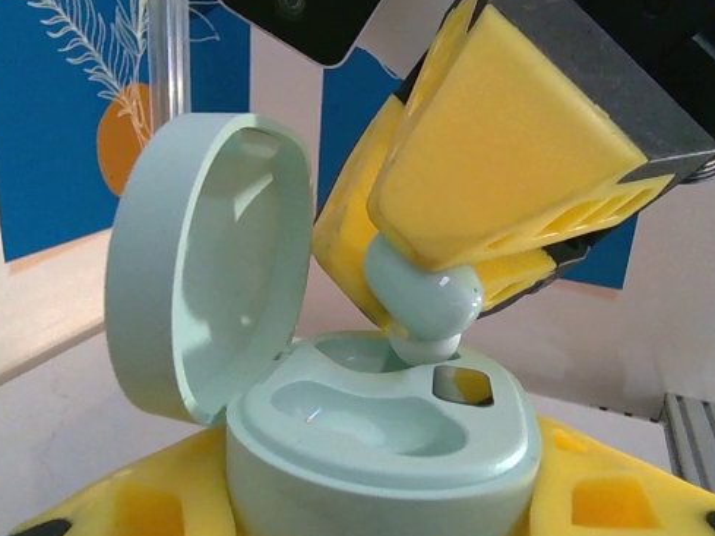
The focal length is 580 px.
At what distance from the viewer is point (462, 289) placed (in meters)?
0.088

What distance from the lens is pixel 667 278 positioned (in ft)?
2.217

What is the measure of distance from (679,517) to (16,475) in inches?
23.41

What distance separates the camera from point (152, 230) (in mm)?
73

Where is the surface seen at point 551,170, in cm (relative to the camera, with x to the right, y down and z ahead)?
(2.9, -1.4, 8.3)

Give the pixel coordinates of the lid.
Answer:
[208, 265]

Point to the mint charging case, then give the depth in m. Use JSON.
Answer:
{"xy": [377, 454], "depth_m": 0.067}

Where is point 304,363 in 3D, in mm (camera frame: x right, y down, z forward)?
(-8, 15, 92)

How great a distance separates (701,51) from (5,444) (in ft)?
2.114

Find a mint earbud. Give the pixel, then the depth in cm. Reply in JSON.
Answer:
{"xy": [426, 306], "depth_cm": 8.8}

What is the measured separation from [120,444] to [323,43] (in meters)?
0.527

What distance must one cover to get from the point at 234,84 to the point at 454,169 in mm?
788

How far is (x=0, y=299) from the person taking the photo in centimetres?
66.1

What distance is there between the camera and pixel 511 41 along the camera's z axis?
8.3 centimetres

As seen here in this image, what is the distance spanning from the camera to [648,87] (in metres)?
0.103

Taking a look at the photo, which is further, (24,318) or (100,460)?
(24,318)

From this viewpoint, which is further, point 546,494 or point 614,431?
point 614,431

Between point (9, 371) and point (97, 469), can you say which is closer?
point (97, 469)

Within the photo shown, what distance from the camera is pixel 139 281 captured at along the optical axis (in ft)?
0.242

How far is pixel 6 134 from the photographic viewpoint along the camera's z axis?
2.051 ft
